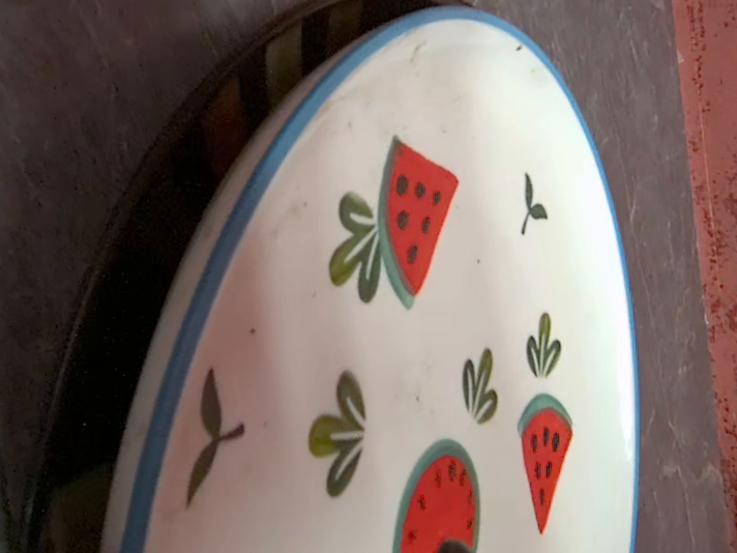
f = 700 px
Estimate the distance between the camera and point x=612, y=412. Measure in cm. A rough figure will do. Answer: 25cm
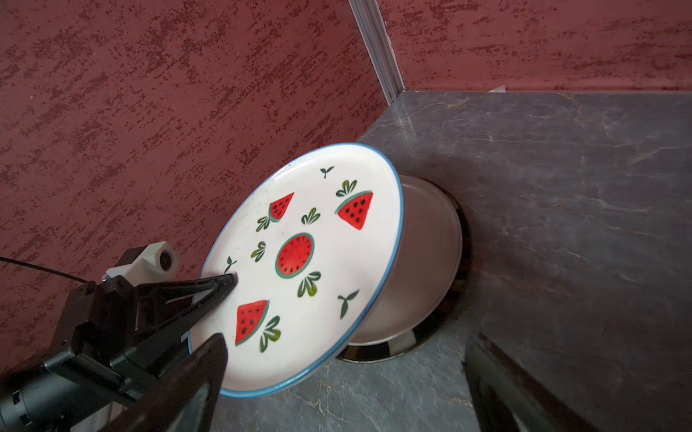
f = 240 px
Estimate the distance between the camera and point x=431, y=399. Measure in cm. A rough figure will do. Answer: 20cm
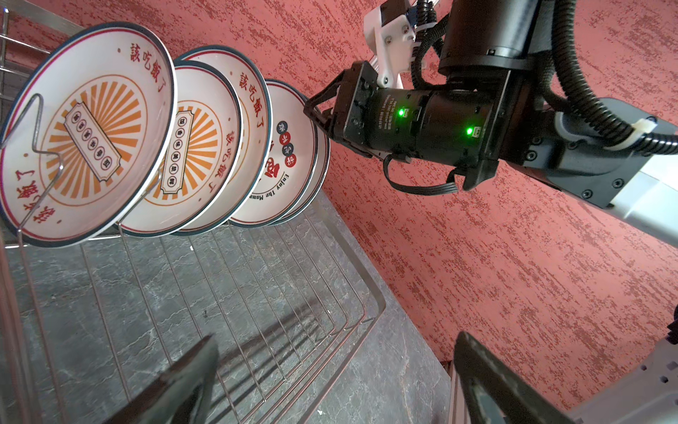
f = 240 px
Estimate the distance between the camera and point x=451, y=365. Measure in cm. A rough figure will do. Answer: 62cm
